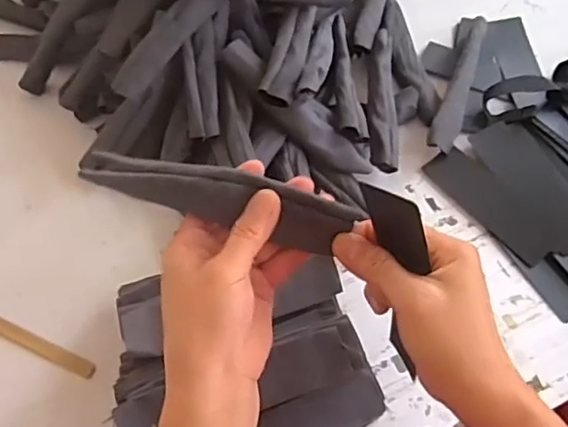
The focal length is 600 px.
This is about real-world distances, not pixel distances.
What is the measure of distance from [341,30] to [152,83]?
239mm

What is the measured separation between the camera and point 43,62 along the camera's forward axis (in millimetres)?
706

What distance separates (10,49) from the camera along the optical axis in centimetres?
75.1

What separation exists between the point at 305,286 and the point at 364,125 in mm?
195

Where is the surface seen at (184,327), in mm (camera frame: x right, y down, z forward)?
(-57, 65, 345)

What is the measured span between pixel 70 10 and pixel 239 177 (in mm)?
399

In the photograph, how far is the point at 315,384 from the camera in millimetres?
479

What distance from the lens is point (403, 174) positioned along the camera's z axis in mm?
651

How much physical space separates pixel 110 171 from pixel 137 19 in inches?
11.37

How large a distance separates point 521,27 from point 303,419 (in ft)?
1.793

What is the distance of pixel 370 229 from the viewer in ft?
1.236

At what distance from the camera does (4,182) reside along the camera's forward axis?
67.5 centimetres

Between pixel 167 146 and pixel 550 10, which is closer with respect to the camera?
pixel 167 146

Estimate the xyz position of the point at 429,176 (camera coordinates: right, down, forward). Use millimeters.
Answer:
(156, -40, 645)

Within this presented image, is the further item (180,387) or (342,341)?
(342,341)

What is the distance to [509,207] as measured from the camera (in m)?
0.616

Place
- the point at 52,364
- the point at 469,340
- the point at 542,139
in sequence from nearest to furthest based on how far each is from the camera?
1. the point at 469,340
2. the point at 52,364
3. the point at 542,139

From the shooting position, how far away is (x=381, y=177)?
25.32 inches

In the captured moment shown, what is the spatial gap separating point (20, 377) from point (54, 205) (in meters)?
0.183

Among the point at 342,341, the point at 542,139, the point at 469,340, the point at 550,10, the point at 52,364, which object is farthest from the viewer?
the point at 550,10

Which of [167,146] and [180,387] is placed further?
[167,146]

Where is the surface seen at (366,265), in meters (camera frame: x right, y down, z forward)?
(0.049, 0.031, 0.356)

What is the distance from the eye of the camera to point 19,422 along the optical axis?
555 millimetres
